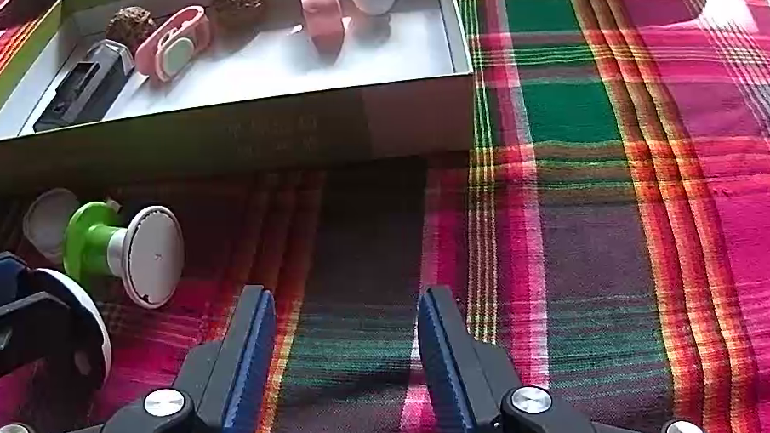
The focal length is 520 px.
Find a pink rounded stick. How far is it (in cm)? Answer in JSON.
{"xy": [323, 20], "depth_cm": 24.5}
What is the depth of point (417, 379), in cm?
13.8
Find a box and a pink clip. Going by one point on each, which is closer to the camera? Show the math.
Box: pixel (261, 101), depth ≈ 17.6 cm
Pink clip: pixel (185, 31), depth ≈ 25.9 cm
Compare the depths: 17.6 < 25.9
Answer: box
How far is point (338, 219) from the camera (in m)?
0.182
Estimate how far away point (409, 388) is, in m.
0.136
